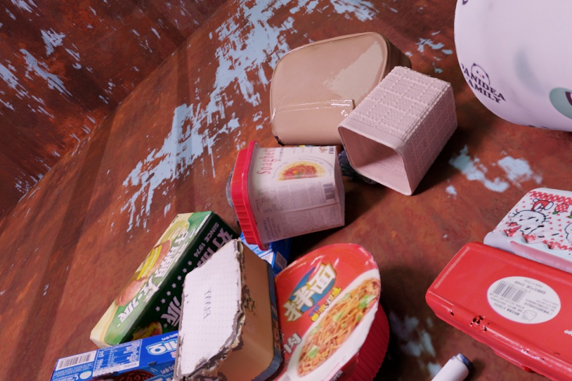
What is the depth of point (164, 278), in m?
0.923
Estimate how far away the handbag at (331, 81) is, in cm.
86.2
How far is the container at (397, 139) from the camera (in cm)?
73.7
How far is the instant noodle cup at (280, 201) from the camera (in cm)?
80.0
